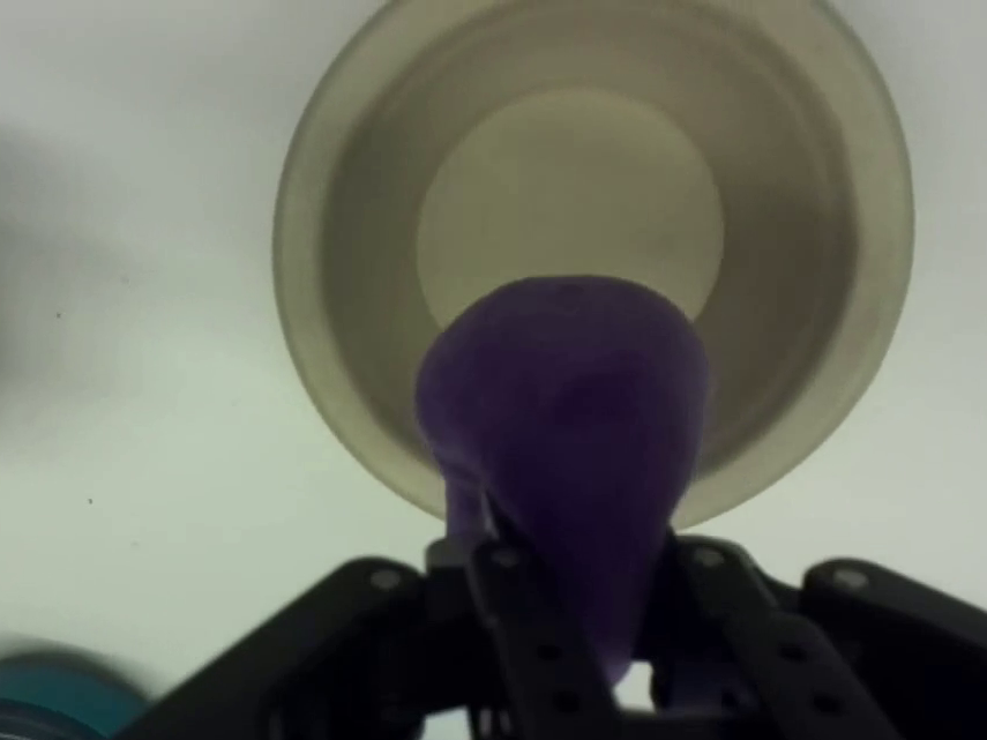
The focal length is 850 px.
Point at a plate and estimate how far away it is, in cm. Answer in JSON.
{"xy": [573, 173], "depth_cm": 23.8}
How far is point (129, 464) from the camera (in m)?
0.288
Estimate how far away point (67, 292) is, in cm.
26.8
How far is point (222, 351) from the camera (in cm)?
26.9
